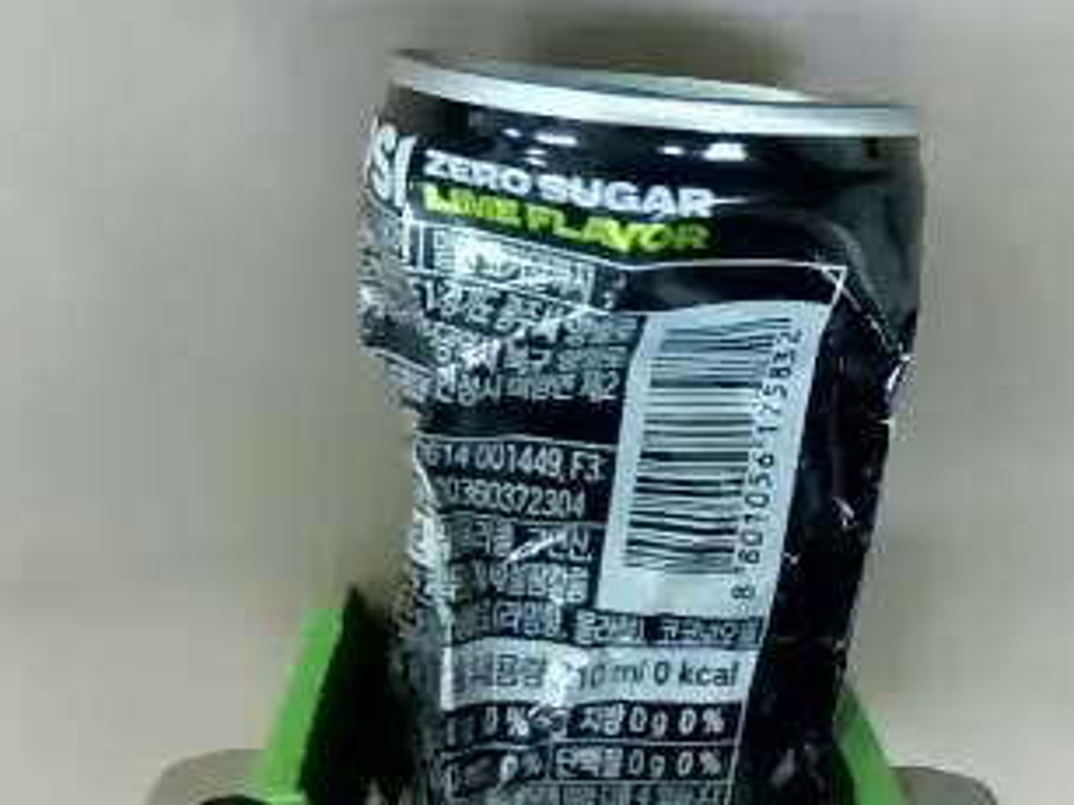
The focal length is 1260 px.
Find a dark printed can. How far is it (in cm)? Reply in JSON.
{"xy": [645, 285], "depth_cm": 9.8}
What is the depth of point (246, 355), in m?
0.138
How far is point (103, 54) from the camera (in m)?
0.127
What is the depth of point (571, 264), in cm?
9.8
